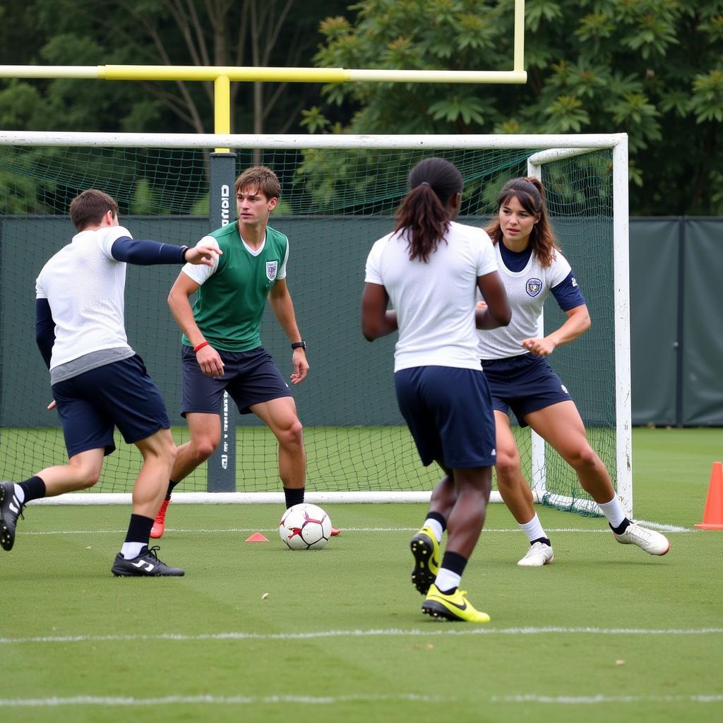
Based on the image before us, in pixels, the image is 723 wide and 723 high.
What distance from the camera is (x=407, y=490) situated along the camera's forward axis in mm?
23859

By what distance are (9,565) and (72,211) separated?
213 cm

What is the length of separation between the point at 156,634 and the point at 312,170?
17.7m

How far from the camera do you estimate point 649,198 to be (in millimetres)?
43000

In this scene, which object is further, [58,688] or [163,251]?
[163,251]

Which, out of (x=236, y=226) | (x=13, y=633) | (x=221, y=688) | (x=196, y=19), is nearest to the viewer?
(x=221, y=688)

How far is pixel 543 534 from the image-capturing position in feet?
49.1

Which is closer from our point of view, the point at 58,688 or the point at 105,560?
the point at 58,688

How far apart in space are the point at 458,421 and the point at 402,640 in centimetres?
104

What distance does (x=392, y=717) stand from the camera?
827 centimetres

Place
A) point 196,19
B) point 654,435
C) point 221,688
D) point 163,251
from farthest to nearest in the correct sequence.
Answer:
point 196,19 > point 654,435 > point 163,251 > point 221,688

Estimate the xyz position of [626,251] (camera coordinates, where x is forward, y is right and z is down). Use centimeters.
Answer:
(1859, 184, -77)

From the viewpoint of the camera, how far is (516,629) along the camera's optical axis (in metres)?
11.0

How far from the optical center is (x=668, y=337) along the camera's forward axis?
35.0m

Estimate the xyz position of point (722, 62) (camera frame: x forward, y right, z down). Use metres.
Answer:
(38.87, 5.25, -4.35)

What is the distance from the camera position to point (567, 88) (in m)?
38.2

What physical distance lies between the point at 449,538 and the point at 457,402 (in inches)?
24.0

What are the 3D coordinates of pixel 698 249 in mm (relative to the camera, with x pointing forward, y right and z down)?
(34812, 4390, -1457)

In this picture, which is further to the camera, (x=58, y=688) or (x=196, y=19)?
(x=196, y=19)

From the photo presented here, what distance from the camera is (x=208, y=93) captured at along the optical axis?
186ft

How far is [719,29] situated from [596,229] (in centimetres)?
1593

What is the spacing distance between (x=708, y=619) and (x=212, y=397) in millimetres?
5313

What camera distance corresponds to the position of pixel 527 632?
10.9 metres
